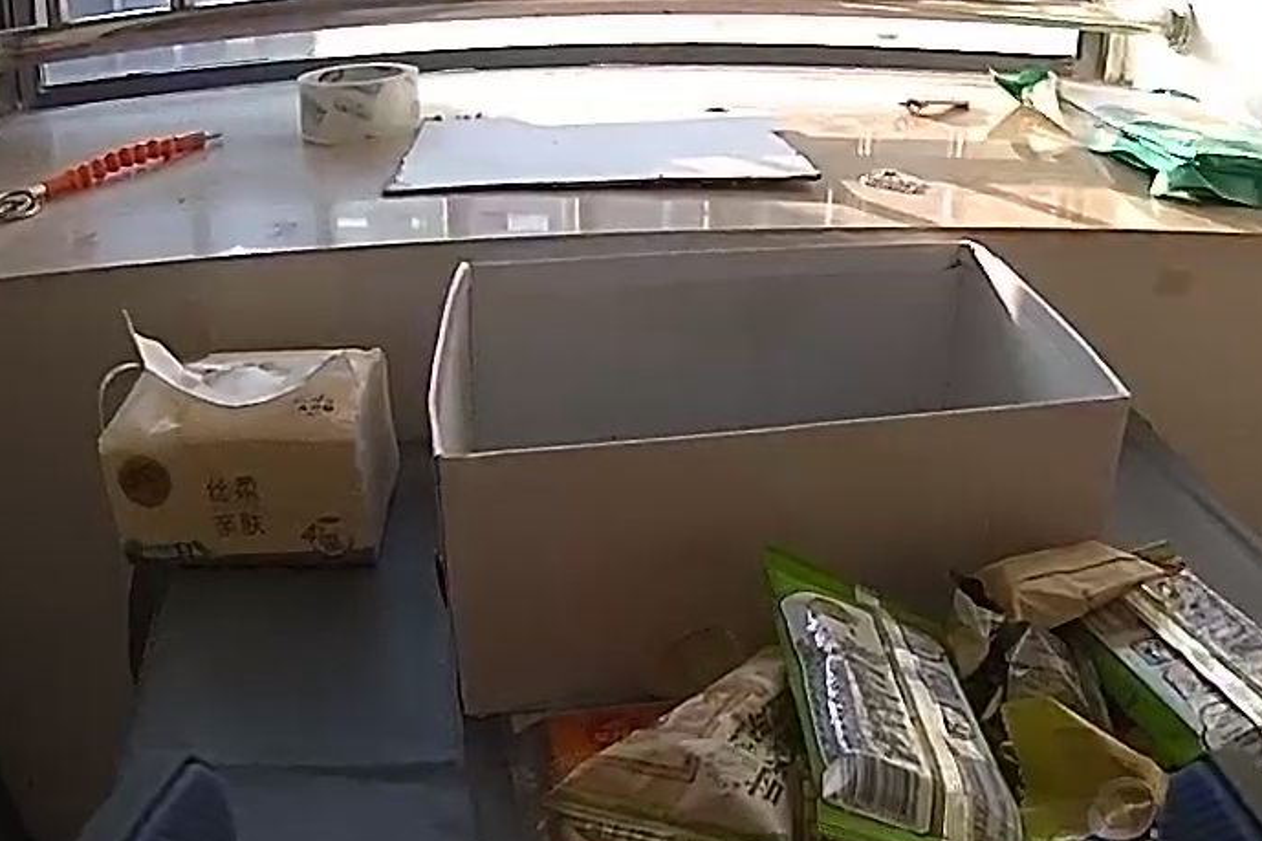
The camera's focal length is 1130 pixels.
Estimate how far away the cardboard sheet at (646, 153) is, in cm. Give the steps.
Physical size ≈ 27.5 cm
Edge pixels: (405, 155), (797, 153)
Size in the image = sqrt((797 - 405)^2 + (155 - 153)^2) = 392 px
Distance = focal length * physical size / size in the image = 1130 * 27.5 / 392 = 79.3 cm
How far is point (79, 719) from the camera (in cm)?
69.0
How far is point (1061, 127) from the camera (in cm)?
92.5
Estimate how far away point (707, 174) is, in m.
0.71
